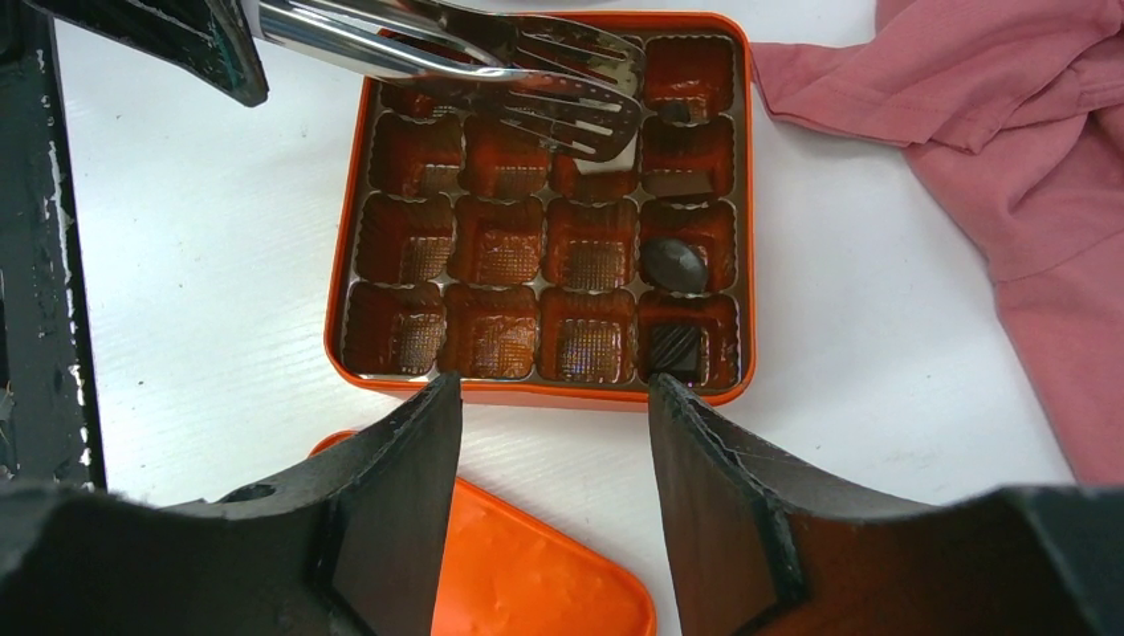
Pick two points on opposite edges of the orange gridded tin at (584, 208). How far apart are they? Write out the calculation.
Actual size ≈ 18.5 cm
Endpoints: (344, 213), (752, 206)
Apparent size = √((752 − 344)² + (213 − 206)²) = 408 px
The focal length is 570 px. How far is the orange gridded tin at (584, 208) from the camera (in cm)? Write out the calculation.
Distance = focal length × actual size ÷ apparent size = 570 × 18.5 ÷ 408 = 25.8 cm
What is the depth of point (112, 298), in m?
0.32
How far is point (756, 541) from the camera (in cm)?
6.9
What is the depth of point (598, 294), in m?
0.27
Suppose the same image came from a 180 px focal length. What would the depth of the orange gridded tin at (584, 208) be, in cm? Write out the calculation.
Distance = focal length × actual size ÷ apparent size = 180 × 18.5 ÷ 408 = 8.2 cm
